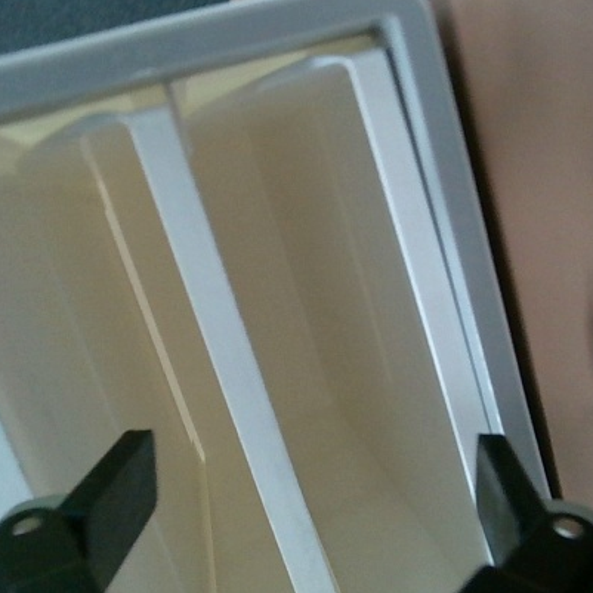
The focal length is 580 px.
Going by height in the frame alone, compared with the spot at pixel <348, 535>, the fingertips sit higher.
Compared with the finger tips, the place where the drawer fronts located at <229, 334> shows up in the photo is higher.
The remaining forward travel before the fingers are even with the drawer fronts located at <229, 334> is 0.5 centimeters.
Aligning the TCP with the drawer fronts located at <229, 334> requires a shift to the left.
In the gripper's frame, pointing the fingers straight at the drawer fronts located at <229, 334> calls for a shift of 2.5 centimeters to the left and 3.7 centimeters up.
